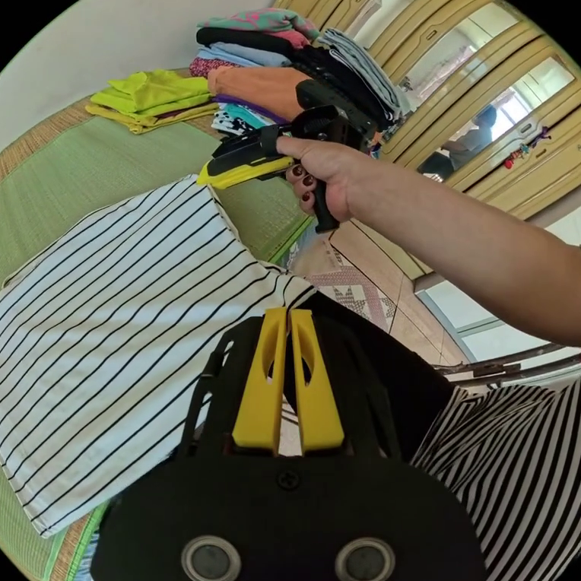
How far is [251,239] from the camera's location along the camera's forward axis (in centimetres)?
32.8

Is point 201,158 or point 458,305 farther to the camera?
point 458,305

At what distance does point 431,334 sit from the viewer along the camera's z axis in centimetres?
137.9

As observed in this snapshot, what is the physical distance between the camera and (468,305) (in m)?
1.303

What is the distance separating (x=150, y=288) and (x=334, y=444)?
0.819ft

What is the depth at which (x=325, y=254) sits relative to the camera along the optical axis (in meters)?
1.141

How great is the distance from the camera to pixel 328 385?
0.074m

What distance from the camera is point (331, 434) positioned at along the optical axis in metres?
0.057

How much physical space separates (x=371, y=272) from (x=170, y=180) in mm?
1190

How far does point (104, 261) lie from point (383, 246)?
152.2 cm

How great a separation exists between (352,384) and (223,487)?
2.26 inches

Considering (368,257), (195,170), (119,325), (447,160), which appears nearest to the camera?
(119,325)

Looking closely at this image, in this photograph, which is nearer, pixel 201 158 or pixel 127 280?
pixel 127 280

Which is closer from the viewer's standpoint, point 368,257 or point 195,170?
point 195,170

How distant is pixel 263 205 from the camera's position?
374mm

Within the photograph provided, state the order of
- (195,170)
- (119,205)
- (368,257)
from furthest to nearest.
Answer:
(368,257)
(195,170)
(119,205)

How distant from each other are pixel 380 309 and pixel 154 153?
1.217 meters

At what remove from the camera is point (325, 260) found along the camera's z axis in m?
1.125

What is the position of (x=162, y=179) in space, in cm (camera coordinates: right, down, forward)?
(-22.4, -20.3, 31.6)

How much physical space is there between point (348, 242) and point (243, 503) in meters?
1.357

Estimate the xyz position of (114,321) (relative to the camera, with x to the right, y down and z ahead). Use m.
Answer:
(-0.199, 0.028, 0.191)

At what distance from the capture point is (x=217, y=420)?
0.198ft

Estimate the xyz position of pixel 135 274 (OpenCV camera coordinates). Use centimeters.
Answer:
(-18.8, -2.4, 22.2)
